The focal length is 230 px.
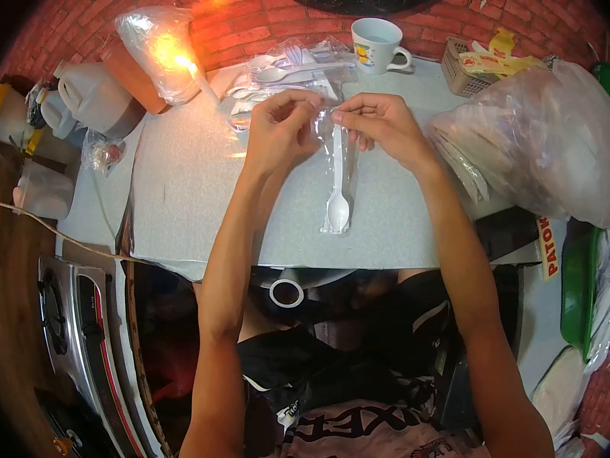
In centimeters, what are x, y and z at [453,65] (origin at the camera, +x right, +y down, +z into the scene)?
(27.9, -31.8, 29.7)

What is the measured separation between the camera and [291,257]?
1.141 feet

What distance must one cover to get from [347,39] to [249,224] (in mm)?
409

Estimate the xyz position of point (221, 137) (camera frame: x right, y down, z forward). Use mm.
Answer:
(-155, -168, 392)

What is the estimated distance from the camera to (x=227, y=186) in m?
0.38

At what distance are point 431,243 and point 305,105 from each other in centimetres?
26.6

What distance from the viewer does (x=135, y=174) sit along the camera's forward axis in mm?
411

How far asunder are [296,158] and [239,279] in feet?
0.68

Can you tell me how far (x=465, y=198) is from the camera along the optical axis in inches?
12.41

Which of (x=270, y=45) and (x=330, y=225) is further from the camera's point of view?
(x=270, y=45)

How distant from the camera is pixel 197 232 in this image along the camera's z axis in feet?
1.23

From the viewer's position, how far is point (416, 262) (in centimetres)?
32.0

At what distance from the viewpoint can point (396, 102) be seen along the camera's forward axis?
249mm

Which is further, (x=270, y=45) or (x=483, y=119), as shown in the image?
(x=270, y=45)

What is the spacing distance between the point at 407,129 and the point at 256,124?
189 mm

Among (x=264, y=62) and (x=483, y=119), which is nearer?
(x=483, y=119)

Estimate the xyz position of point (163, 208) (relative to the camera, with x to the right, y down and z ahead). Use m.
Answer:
(-0.272, -0.041, 0.391)

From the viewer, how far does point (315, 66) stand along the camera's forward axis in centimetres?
32.9

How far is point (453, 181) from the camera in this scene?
1.050 ft

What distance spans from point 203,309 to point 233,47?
1.646 ft

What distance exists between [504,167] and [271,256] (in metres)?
0.37
